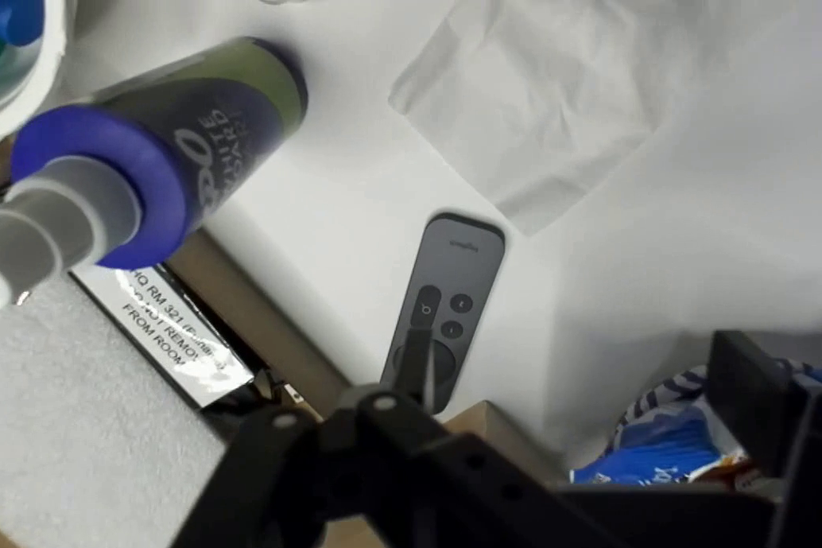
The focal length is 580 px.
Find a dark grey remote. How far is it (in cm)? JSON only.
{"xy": [460, 253], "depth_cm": 32.8}
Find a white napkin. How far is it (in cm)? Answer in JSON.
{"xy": [541, 84], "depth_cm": 28.2}
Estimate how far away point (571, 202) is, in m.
0.316
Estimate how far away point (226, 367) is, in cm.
33.0
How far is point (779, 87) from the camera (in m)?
0.282
